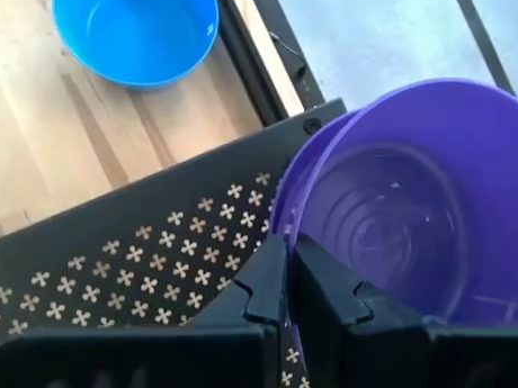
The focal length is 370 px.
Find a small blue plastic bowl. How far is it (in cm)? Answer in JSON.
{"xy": [137, 27], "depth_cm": 31.3}
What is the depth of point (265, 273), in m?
0.08
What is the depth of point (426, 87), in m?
0.12
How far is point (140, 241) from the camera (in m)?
0.17
